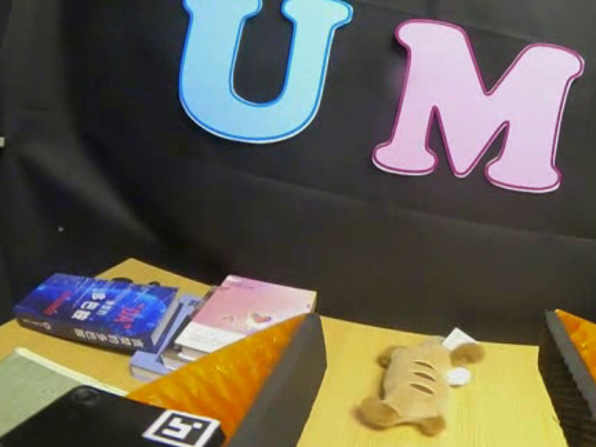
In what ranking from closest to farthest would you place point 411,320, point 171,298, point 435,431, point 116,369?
point 435,431
point 116,369
point 171,298
point 411,320

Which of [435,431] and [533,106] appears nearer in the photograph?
[435,431]

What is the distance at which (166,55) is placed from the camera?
36.09 inches

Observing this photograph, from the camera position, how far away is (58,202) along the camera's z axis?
3.780ft

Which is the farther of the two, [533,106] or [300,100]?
[300,100]

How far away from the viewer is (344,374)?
703 millimetres

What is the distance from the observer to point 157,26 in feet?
2.96

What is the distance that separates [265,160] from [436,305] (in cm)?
48.1

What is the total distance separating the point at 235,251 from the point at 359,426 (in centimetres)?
54.3

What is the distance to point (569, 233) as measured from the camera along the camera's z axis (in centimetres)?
77.3

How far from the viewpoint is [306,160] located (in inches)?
34.65

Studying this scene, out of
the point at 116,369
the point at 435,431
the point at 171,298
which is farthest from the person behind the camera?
the point at 171,298

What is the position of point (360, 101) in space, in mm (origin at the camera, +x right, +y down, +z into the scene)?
(111, -258, 806)

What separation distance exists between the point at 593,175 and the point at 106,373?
3.095 feet

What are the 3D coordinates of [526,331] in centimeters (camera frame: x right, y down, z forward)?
(45.4, 28.3, 84.8)

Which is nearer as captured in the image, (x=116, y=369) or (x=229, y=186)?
(x=116, y=369)

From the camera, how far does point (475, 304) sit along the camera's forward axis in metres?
0.86

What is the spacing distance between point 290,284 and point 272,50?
55.4 cm

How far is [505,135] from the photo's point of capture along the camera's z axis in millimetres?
750

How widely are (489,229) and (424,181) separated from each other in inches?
6.55

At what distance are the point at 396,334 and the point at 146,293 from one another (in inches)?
18.22

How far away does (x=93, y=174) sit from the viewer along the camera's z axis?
44.63 inches

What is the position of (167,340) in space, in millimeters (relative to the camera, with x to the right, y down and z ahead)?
(-208, 205, 655)
